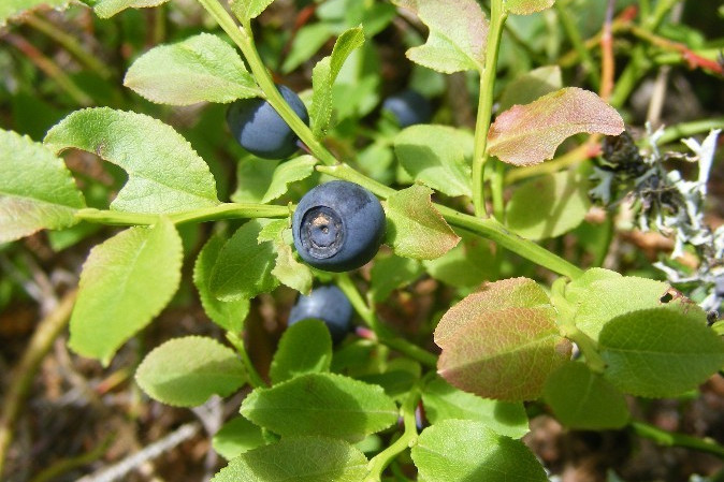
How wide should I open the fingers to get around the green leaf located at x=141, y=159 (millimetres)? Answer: Something like 8 mm.
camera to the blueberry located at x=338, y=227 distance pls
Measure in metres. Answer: Roughly 0.084 m.
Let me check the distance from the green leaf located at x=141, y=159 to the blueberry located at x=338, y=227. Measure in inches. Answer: Somewhere around 0.7 in.
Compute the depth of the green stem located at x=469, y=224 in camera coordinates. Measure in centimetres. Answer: That's 9.5 cm.
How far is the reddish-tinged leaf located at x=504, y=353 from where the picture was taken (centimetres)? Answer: I'd estimate 8.3 cm.
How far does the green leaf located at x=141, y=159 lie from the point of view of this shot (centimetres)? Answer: It's about 8.8 cm away.
